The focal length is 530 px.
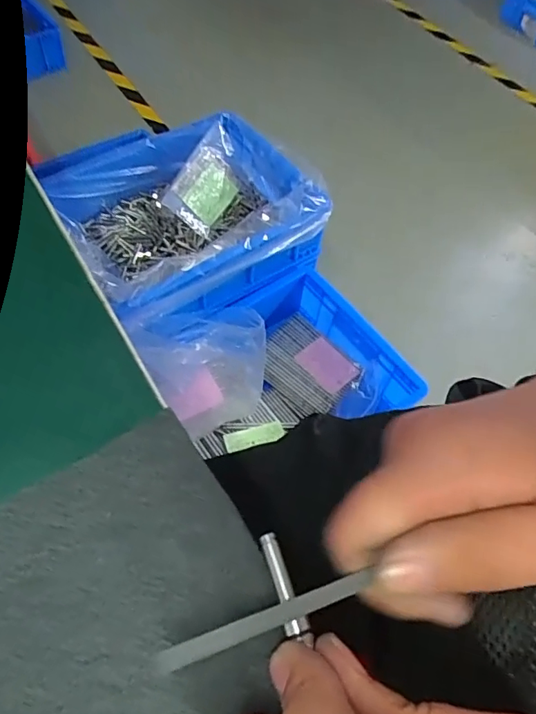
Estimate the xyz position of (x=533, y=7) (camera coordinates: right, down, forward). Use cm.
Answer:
(85.9, -113.2, 170.2)

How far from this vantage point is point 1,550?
0.488 feet

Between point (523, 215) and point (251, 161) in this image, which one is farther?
point (523, 215)

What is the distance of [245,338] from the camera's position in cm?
70.0

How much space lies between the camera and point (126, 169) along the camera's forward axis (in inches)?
33.77

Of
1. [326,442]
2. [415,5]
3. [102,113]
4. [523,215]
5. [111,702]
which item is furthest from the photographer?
[415,5]

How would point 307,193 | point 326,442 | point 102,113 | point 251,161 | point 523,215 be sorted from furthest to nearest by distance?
point 523,215
point 102,113
point 251,161
point 307,193
point 326,442

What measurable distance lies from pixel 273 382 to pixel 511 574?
2.443ft

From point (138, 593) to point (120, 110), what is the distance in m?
1.367

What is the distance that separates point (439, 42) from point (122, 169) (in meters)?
1.360

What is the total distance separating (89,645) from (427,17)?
6.879ft

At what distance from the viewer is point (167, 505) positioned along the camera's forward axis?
6.22 inches

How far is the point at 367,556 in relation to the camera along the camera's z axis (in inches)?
5.81

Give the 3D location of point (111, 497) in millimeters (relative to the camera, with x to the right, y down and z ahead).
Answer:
(-47, 42, 158)

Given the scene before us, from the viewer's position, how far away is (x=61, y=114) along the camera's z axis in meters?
1.179

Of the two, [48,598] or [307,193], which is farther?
[307,193]

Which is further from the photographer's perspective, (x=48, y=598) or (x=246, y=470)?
(x=246, y=470)

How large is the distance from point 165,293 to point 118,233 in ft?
0.703

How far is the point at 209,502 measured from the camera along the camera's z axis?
160 millimetres

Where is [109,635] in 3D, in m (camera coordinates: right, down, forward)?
(-0.042, 0.074, 0.140)

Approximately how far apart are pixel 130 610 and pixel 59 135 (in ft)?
4.203

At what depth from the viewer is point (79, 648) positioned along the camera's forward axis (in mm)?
138

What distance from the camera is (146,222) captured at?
87.9 centimetres
